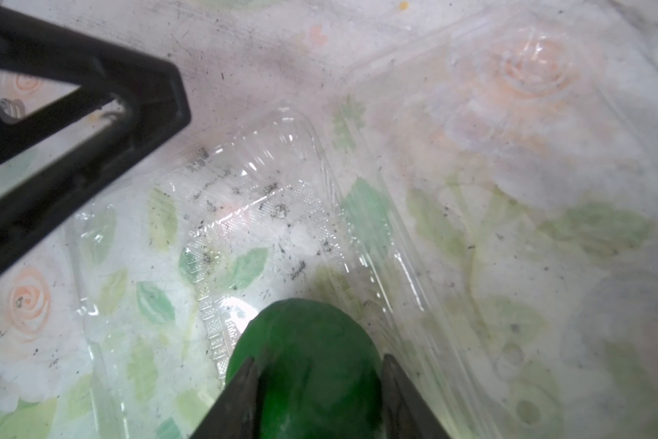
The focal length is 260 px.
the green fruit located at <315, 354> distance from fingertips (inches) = 0.3
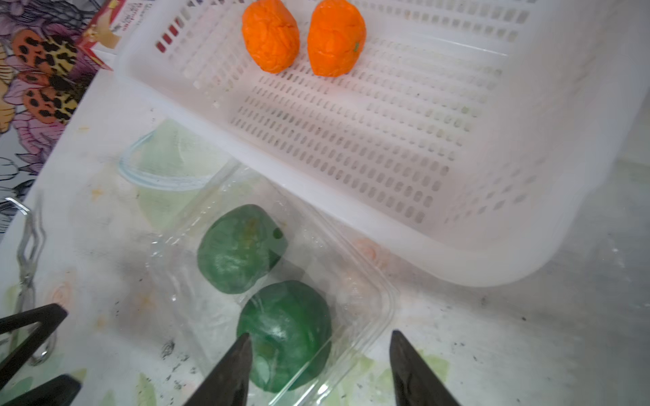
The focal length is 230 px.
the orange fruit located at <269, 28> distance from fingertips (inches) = 11.7
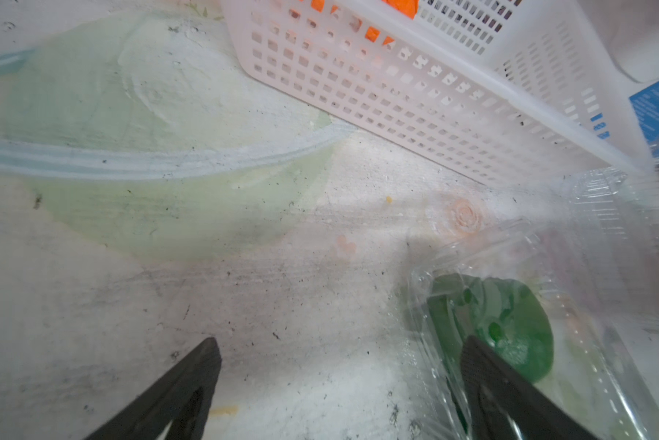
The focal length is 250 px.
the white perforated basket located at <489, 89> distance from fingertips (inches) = 5.9
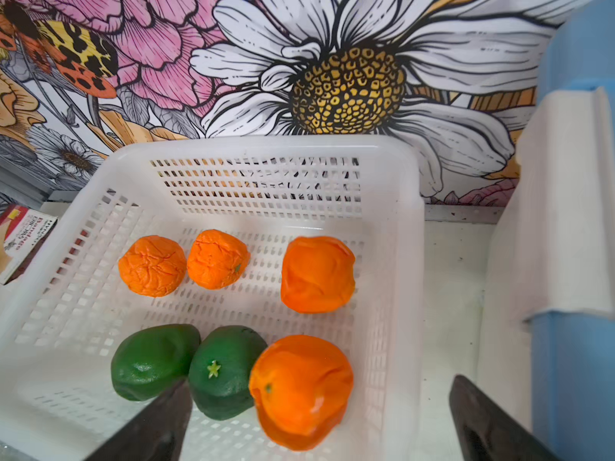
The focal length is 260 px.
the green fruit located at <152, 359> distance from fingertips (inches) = 7.9
